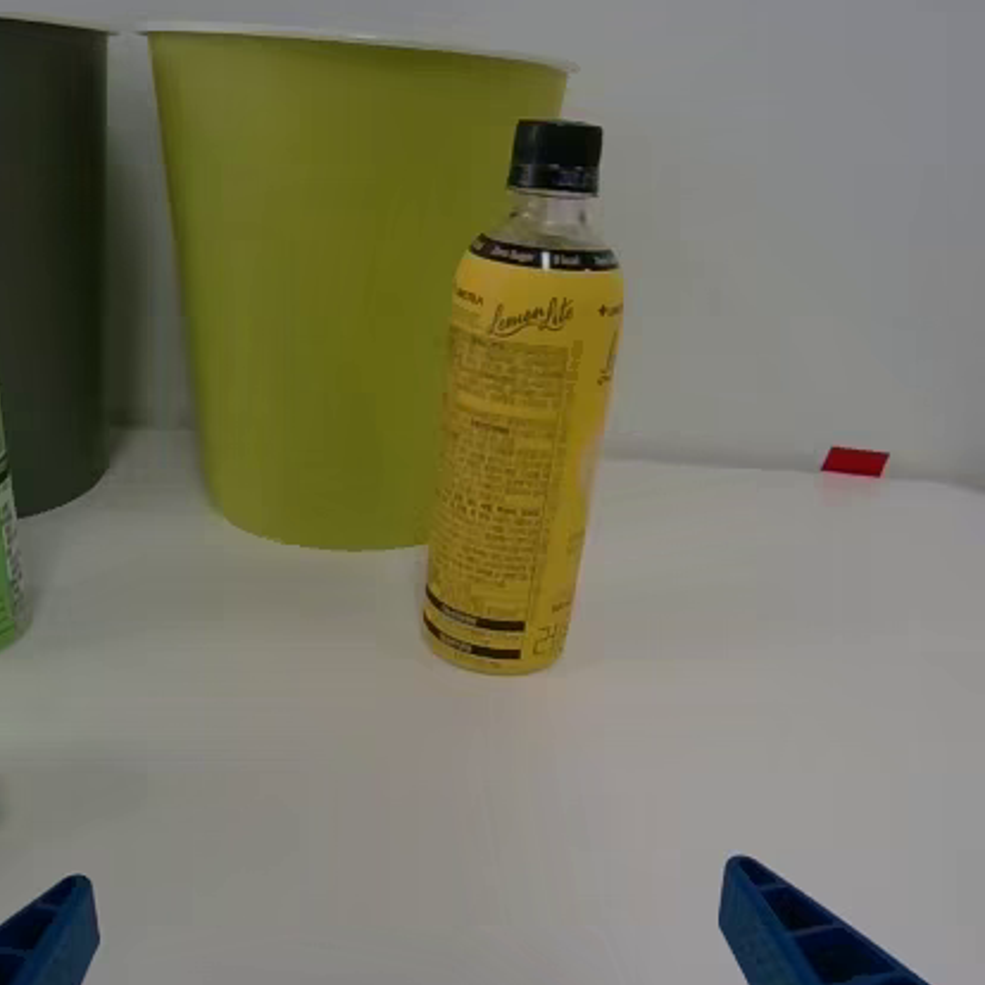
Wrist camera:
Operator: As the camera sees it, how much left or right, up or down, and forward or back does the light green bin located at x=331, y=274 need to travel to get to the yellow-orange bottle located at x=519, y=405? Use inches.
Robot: right by 2.9, down by 3.0, back by 3.1
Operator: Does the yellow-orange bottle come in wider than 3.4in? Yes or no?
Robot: No
